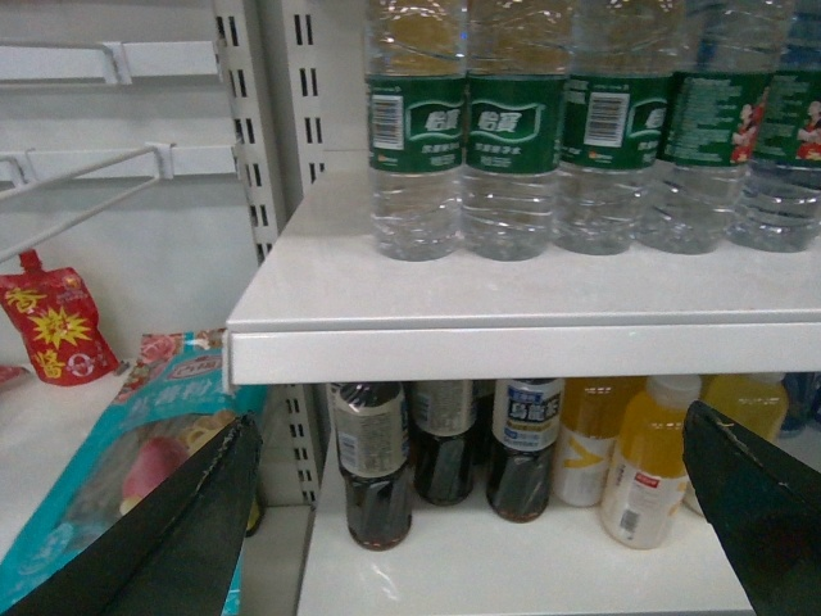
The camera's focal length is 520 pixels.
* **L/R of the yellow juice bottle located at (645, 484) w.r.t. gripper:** right
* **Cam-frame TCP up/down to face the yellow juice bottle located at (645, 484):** down
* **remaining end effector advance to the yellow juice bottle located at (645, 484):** 23.5 cm
